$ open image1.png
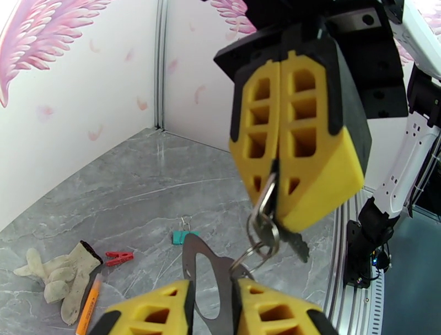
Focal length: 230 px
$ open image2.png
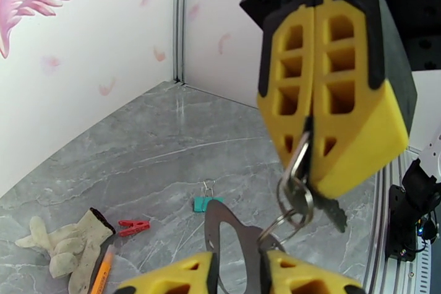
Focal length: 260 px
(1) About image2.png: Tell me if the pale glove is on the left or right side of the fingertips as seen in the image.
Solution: Left.
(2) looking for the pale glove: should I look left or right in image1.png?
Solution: Left.
